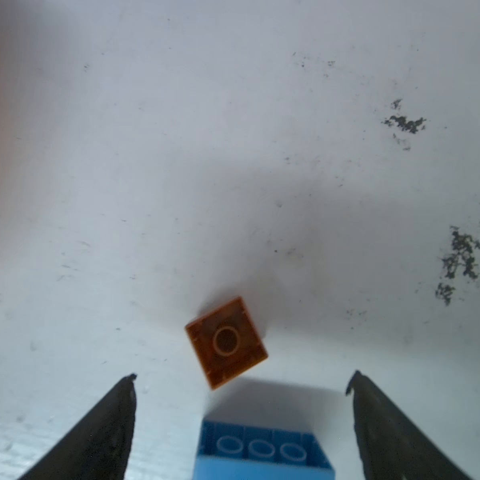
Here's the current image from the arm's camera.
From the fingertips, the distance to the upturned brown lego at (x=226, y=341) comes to 0.044 m.
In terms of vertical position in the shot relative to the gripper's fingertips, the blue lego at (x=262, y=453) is further down.
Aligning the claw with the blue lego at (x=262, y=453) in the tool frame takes 0.008 m right and 0.067 m down.
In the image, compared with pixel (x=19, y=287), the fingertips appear lower.
